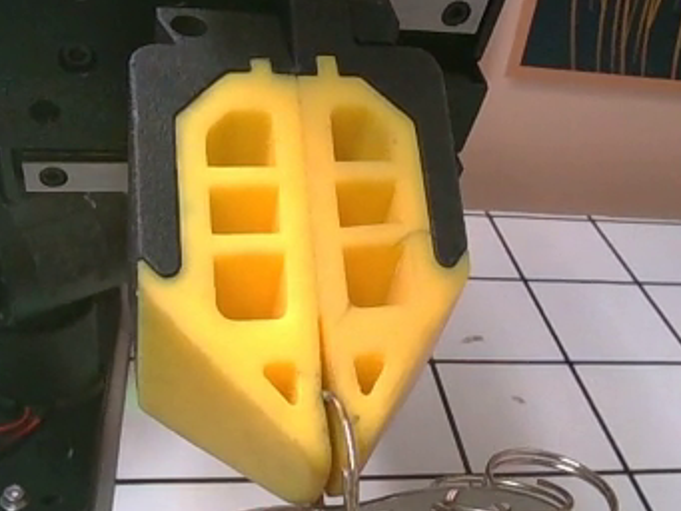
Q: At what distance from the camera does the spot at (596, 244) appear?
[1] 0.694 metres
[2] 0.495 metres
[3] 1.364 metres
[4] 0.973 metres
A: [1]
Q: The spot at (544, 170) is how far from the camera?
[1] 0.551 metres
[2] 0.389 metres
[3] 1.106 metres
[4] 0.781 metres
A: [4]
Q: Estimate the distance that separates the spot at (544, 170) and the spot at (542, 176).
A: 0.007 metres.
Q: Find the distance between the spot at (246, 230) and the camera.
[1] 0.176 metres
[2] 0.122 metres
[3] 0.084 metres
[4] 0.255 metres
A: [2]
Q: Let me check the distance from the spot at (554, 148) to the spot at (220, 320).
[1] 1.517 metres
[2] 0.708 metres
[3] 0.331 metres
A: [2]
